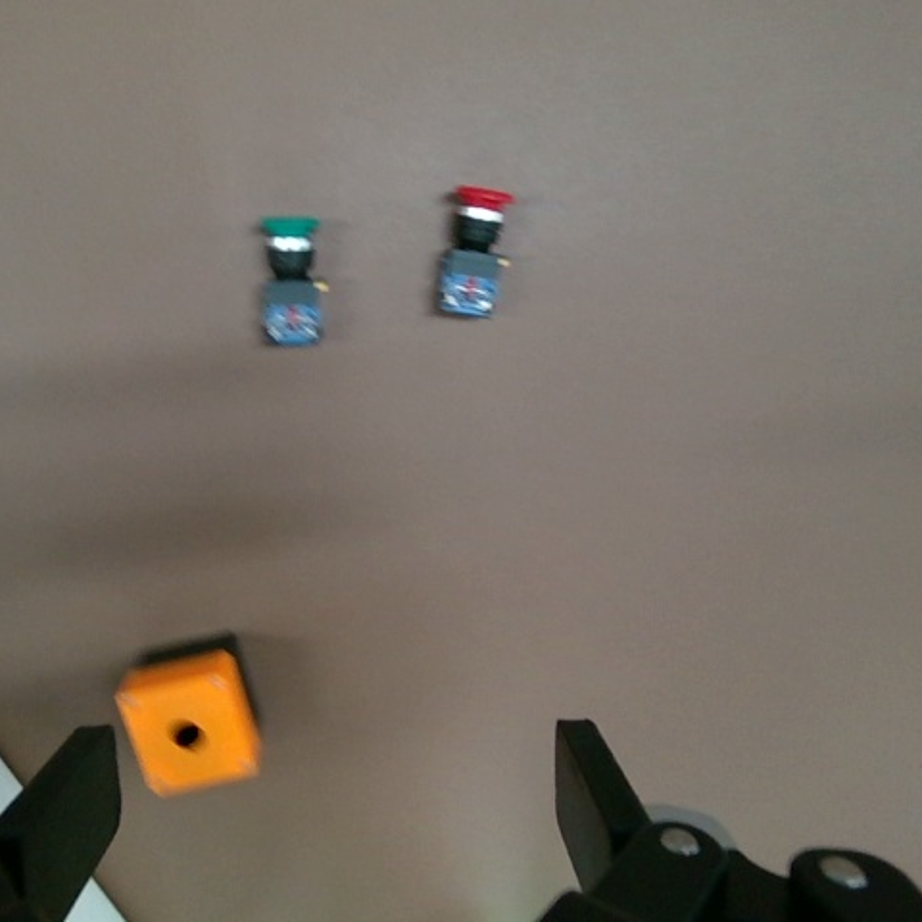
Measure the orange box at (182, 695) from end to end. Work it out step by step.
Real size ~ 10.1 cm
Endpoints: (170, 647), (206, 785)
Size in the image = sqrt((206 - 170)**2 + (785 - 647)**2) = 143 px
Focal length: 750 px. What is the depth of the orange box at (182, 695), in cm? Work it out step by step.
Distance = focal length * real size / size in the image = 750 * 10.1 / 143 = 53.0 cm
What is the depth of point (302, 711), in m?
0.58
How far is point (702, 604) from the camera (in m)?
0.57
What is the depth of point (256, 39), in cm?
44.9
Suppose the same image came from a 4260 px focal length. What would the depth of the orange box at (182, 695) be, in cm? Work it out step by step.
Distance = focal length * real size / size in the image = 4260 * 10.1 / 143 = 300.9 cm
